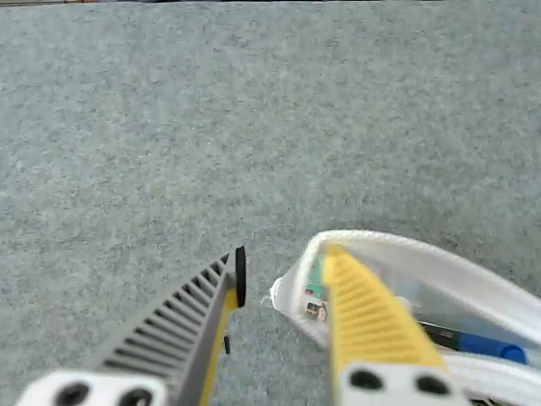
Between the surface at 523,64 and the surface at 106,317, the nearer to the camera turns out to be the surface at 106,317.
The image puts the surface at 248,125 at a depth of 382 millimetres.
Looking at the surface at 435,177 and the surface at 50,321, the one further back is the surface at 435,177.
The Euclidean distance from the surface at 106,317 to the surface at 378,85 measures 344 millimetres.
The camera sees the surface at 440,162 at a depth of 376 millimetres.
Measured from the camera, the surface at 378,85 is 411 millimetres away.
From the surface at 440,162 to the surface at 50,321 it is 372 millimetres.
